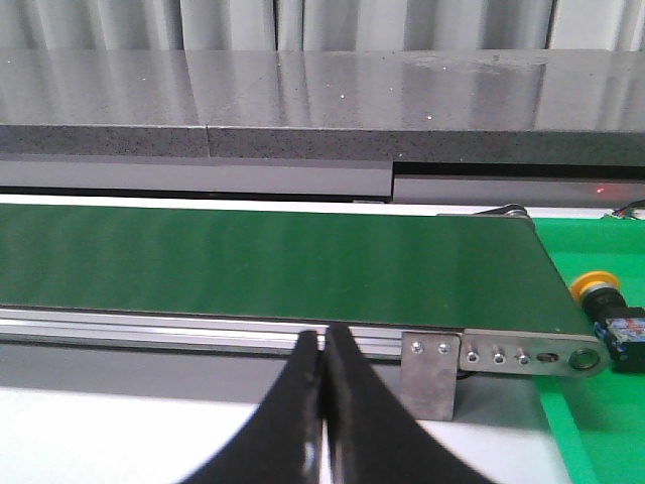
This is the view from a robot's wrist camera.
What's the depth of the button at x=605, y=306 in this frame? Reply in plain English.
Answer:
I'd say 0.369 m.
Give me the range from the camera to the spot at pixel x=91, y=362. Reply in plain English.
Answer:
Around 0.372 m.
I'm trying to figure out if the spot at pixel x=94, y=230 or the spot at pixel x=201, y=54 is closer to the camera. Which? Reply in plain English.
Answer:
Looks like the spot at pixel x=94, y=230.
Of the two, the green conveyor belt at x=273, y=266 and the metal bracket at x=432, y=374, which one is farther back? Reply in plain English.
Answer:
My answer is the green conveyor belt.
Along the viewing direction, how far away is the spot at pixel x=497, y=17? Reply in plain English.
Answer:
It's 1.103 m away.
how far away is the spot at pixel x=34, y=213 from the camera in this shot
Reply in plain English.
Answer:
Roughly 0.440 m.
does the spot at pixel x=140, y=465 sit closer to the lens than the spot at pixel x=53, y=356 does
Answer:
Yes.
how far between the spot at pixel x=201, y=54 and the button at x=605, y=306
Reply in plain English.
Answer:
Close to 0.949 m.
